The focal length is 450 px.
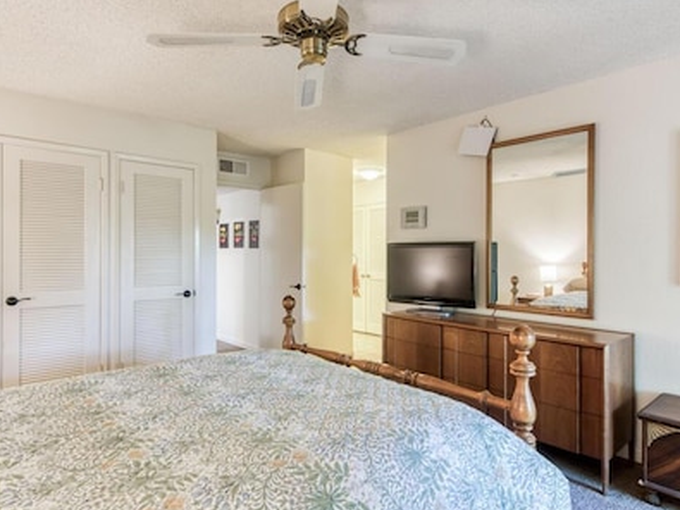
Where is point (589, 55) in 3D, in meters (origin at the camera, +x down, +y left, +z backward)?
(-1.15, -1.45, -2.57)

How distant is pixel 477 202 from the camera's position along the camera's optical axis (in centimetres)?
360

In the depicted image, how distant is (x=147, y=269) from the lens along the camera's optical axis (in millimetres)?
3942

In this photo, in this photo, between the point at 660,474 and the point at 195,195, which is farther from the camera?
the point at 195,195

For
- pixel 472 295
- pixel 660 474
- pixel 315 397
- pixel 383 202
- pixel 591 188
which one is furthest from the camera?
pixel 383 202

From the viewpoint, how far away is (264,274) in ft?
17.8

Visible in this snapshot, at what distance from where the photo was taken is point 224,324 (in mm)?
6418

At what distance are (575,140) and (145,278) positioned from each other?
3523mm

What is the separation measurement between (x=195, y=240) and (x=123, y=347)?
3.60ft

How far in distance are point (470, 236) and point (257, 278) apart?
2886mm

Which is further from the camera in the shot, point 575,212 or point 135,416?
point 575,212

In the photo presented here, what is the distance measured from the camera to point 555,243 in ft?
10.1

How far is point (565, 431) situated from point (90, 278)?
3.55 metres

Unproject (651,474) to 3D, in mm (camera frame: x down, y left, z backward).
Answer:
(1113, -1584, -2257)

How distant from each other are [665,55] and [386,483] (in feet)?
9.31

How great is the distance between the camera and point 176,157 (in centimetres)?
408

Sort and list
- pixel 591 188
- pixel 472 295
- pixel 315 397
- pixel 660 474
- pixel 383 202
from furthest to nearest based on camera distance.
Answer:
1. pixel 383 202
2. pixel 472 295
3. pixel 591 188
4. pixel 660 474
5. pixel 315 397

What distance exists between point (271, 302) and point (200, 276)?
119 cm

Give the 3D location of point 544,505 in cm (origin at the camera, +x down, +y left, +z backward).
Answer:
(84, -69, -150)

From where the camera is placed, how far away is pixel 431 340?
3.28 m

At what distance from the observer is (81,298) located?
142 inches

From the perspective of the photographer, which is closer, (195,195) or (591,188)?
(591,188)

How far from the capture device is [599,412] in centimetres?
241
